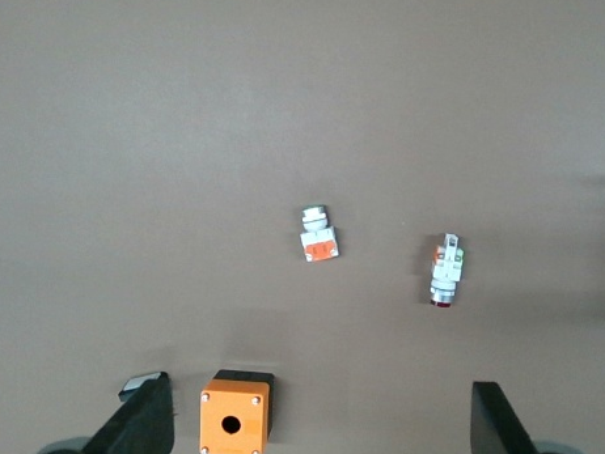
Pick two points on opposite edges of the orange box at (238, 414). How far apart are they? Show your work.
True size ≈ 7.8 cm
Edges: (201, 412), (270, 416)
Size in the image = √((270 − 201)² + (416 − 412)²) = 69 px
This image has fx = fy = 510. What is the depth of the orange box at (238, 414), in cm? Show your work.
Depth = focal length × true size / size in the image = 510 × 7.8 / 69 = 57.7 cm
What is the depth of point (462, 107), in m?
0.593
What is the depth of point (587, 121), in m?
0.589
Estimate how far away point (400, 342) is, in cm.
62.0
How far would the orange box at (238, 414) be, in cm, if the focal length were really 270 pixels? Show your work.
Depth = focal length × true size / size in the image = 270 × 7.8 / 69 = 30.5 cm
